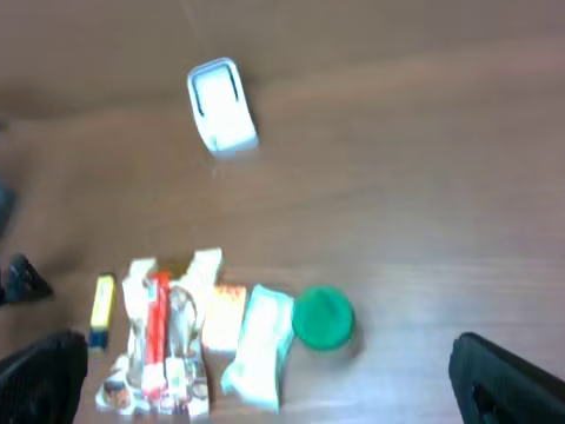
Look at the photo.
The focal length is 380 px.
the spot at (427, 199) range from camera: 53.2 cm
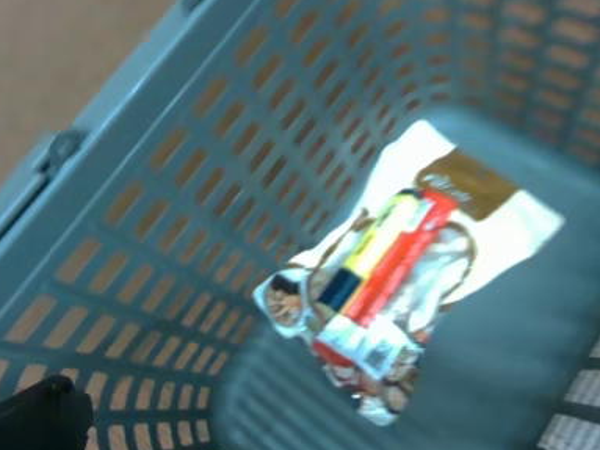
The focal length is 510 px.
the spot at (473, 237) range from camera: 38.8 cm
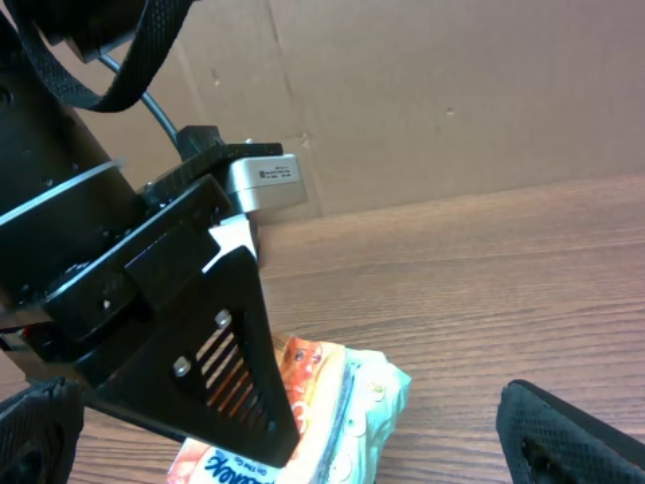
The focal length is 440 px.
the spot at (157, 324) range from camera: 12.2 cm
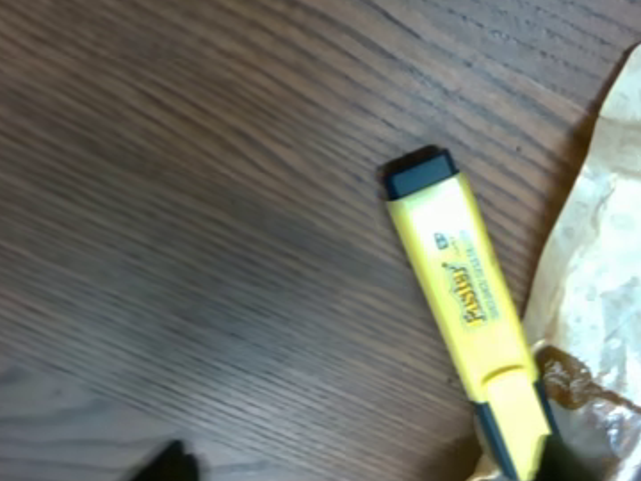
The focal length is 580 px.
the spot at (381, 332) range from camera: 20.3 cm
